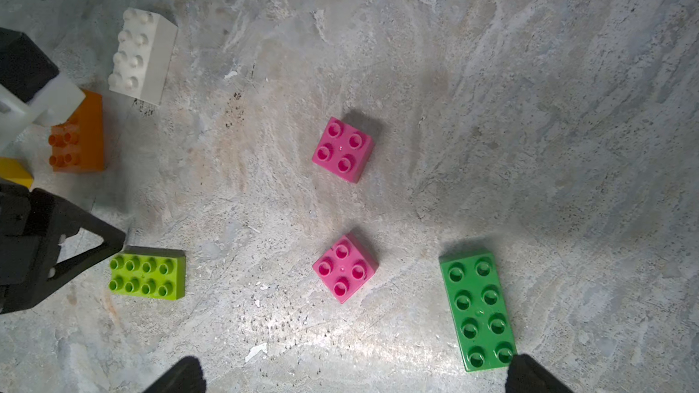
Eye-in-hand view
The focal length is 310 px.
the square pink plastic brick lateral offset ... 0.5 centimetres to the left
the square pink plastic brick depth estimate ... 20.3 centimetres
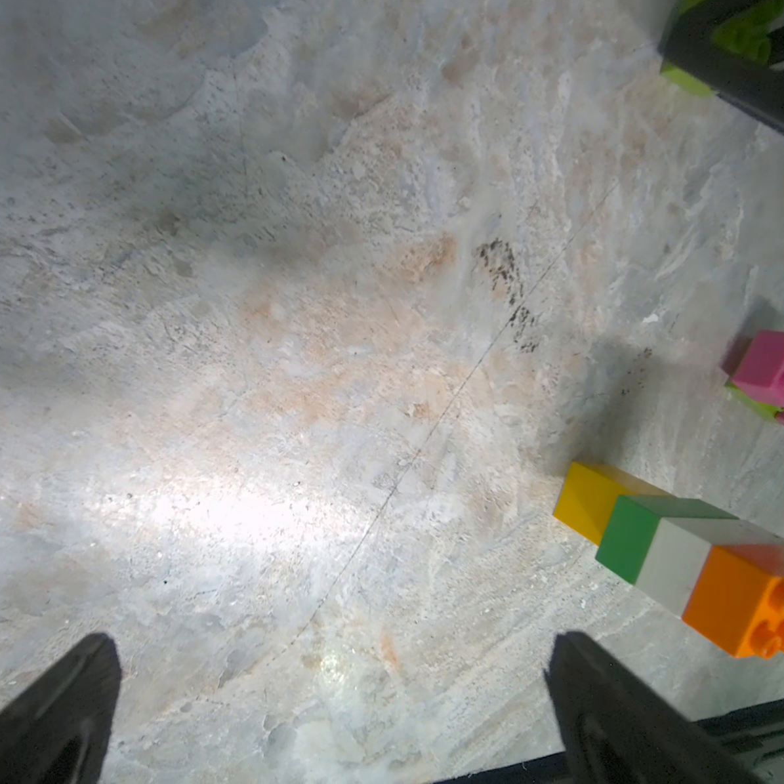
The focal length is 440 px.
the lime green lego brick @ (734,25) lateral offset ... 15.8 centimetres to the right
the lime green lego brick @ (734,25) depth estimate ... 17.4 centimetres
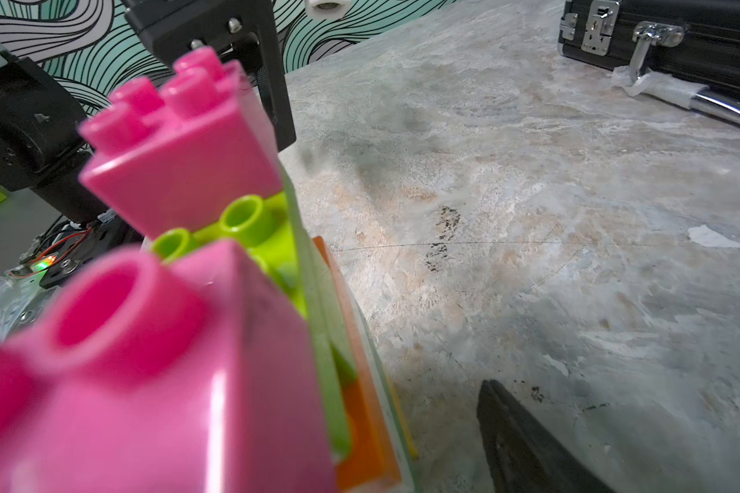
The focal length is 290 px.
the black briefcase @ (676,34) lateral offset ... 23.9 centimetres to the right
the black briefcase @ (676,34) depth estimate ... 21.9 centimetres
